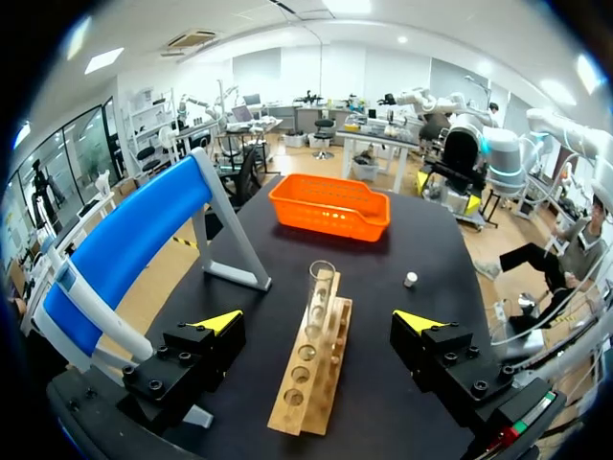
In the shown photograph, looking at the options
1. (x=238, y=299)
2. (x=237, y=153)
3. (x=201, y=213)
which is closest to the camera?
(x=201, y=213)

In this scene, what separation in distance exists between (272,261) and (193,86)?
5.75 meters

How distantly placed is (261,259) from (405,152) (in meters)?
1.53

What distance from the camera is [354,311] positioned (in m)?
0.35

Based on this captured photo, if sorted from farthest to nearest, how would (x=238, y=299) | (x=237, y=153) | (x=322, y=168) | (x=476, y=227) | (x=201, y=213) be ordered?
(x=322, y=168) > (x=237, y=153) > (x=476, y=227) > (x=238, y=299) > (x=201, y=213)

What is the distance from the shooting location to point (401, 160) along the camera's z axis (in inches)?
59.80

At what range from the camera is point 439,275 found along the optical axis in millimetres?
412

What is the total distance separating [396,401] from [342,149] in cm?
386.8

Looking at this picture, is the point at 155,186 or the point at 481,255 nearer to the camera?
the point at 155,186

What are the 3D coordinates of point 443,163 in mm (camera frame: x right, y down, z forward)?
(252, -151, 323)

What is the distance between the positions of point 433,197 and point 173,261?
270.0 cm

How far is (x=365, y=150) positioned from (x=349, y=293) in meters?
2.53

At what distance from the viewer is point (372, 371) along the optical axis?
26.7 cm

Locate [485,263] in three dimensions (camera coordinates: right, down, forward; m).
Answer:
(1.498, 0.203, 1.334)

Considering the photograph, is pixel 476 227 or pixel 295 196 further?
pixel 476 227

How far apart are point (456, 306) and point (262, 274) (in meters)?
0.41

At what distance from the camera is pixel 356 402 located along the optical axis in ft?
0.75

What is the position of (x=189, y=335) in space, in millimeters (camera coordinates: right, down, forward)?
(-49, 37, 61)

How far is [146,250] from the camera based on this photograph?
0.16 m

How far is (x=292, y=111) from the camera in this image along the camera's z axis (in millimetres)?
4403

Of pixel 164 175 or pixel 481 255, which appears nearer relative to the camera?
pixel 164 175

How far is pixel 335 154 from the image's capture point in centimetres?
325.9

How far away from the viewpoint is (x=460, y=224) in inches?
72.58
